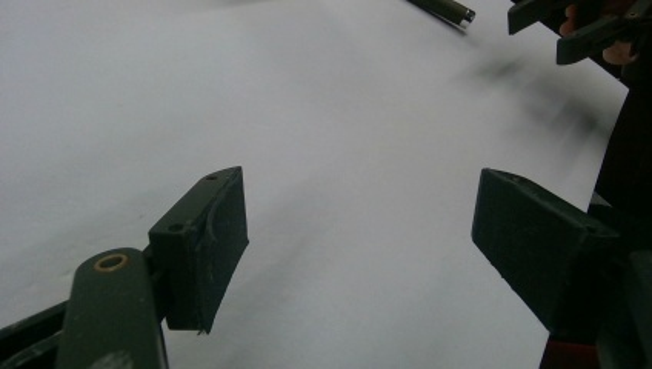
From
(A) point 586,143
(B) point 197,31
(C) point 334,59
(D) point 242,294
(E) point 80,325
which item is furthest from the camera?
(A) point 586,143

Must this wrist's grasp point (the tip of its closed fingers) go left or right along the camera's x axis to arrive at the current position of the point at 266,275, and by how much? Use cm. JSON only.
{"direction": "left", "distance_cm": 3.7}

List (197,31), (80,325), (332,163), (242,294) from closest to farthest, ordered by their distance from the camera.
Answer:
(80,325), (242,294), (332,163), (197,31)

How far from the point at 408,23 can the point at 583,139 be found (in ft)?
0.700

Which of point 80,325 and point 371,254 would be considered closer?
point 80,325

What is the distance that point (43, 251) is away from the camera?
125 millimetres

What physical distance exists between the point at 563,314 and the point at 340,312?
9.7cm

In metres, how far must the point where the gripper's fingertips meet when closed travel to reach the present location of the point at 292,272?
0.064

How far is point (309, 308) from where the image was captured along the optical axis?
0.489 ft

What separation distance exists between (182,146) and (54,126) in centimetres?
5.5

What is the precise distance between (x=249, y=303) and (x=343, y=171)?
0.094 metres

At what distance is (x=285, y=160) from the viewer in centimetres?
19.0

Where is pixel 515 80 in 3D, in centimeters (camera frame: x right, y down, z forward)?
(20.3, -11.2, 35.5)

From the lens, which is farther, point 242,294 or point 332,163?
point 332,163

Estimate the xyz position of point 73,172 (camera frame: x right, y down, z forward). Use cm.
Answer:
(-11.1, -0.5, 14.5)

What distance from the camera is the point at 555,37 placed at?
0.469 m

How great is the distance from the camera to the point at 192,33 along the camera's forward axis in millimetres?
221

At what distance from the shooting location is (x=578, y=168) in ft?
0.992

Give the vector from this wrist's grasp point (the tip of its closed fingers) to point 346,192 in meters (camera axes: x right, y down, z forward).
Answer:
(0.002, 0.003, 0.081)

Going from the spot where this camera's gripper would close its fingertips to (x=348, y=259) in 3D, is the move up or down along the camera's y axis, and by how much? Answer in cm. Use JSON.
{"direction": "down", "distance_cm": 3.6}

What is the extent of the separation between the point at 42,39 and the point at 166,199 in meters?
0.118

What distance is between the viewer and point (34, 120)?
0.152 metres

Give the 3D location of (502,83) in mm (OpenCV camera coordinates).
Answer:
(180, -104, 340)

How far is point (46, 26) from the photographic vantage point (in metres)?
0.182

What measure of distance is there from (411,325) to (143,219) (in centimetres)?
13.3

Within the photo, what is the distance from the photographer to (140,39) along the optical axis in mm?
202

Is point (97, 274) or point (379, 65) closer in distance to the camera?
point (97, 274)
